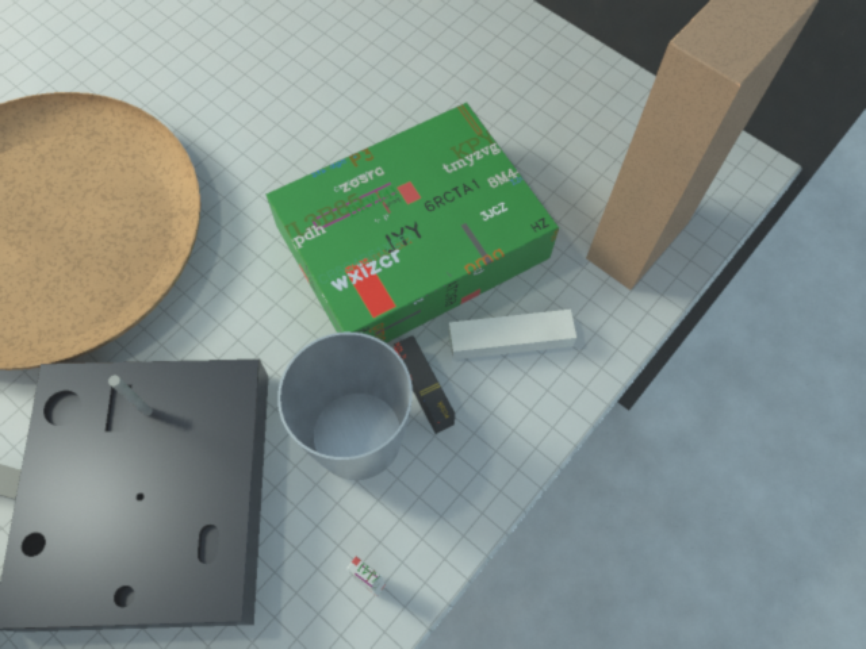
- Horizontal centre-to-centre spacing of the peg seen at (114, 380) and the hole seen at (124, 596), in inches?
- Approximately 4.4 inches
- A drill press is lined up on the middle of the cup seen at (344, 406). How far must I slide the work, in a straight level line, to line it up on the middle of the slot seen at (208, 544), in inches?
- Approximately 4.5 inches
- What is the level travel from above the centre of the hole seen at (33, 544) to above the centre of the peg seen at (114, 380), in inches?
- Approximately 3.9 inches
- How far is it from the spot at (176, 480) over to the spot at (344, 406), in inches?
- Approximately 4.6 inches
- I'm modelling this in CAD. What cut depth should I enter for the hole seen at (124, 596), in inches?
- Approximately 0.4 inches
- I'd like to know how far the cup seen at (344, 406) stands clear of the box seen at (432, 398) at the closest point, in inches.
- Approximately 0.6 inches
